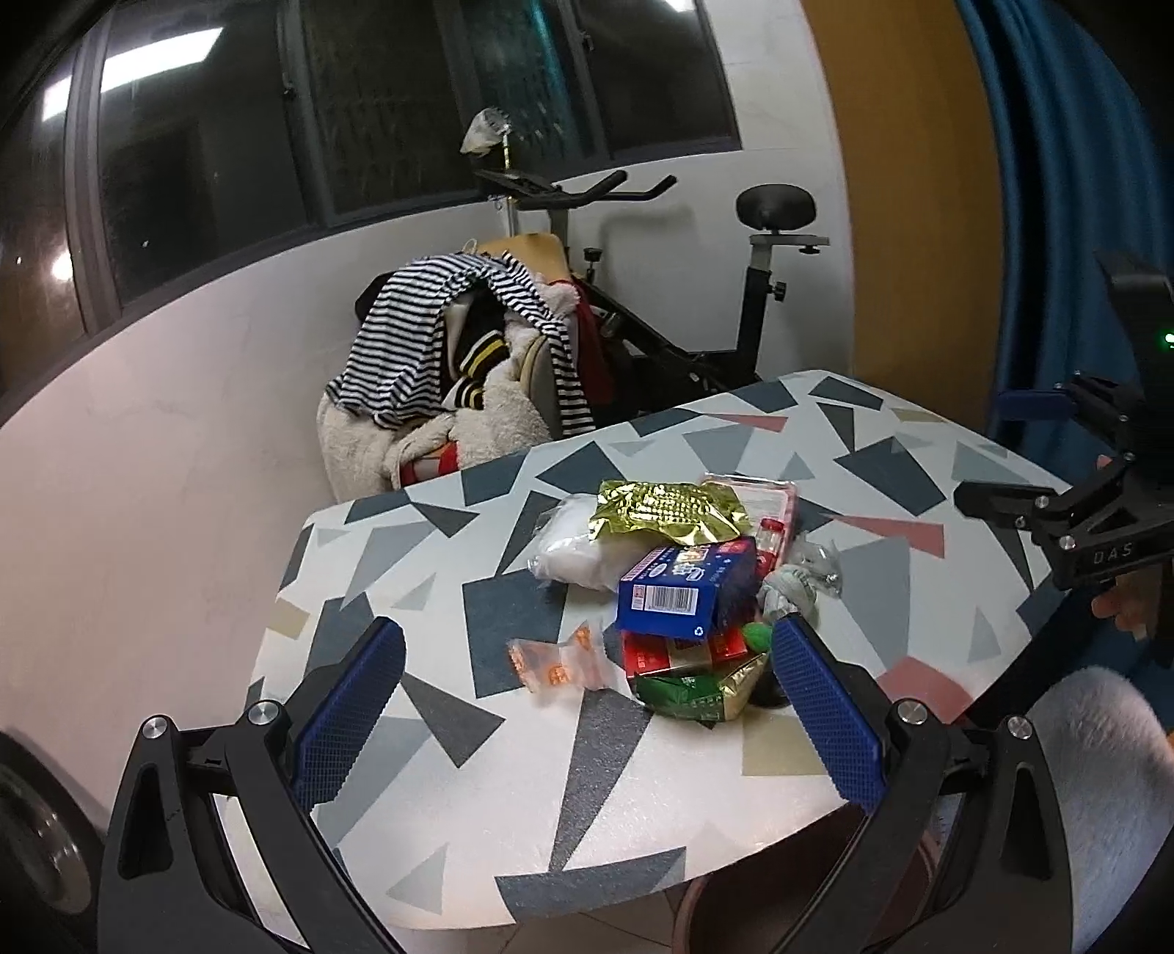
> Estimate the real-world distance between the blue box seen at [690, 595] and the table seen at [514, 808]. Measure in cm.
19.1cm.
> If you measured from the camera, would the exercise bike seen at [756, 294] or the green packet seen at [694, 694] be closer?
The green packet.
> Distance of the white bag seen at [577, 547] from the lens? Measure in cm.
38.1cm.
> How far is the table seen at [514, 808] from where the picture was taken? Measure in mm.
247mm.
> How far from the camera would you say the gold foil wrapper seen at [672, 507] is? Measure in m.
0.375m.
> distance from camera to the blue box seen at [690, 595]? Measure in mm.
287mm.
